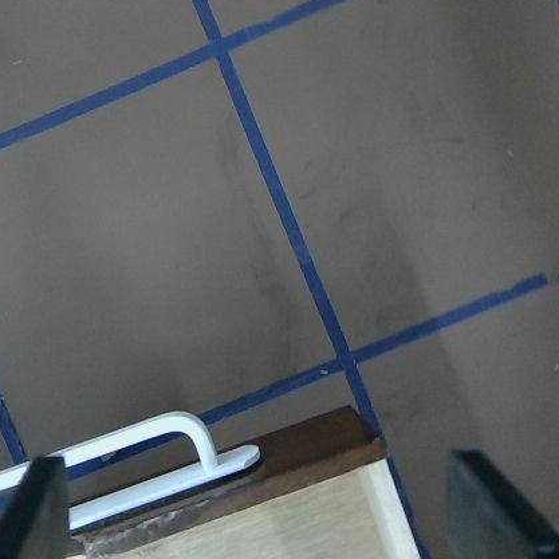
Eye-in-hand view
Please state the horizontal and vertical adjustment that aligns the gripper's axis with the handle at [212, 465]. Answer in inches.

left 0.4 inches, down 2.6 inches

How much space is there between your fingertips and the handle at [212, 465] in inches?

6.0 inches

